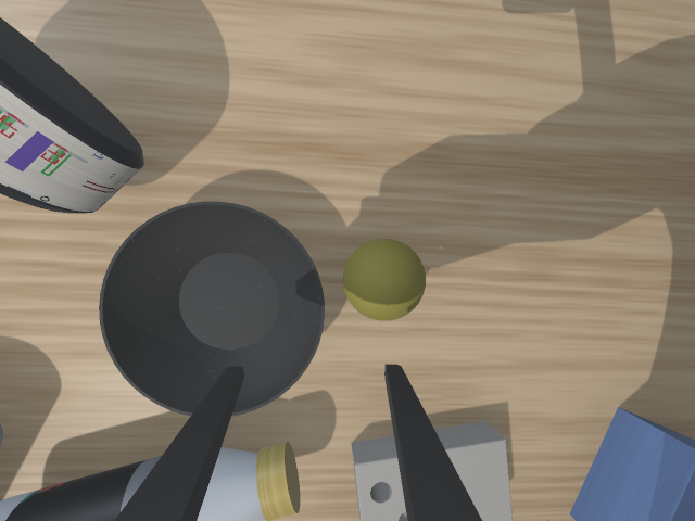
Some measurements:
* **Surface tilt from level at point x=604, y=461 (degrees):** 90
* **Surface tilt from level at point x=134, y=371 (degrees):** 62
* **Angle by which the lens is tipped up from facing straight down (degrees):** 6
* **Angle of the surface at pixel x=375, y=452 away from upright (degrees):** 0
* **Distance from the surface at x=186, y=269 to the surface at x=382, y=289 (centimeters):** 10.0
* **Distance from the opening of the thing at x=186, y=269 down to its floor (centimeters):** 2.6
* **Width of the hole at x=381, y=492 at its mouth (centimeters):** 1.1
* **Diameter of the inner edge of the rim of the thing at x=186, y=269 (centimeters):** 9.4
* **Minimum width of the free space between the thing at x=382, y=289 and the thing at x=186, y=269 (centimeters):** 1.2
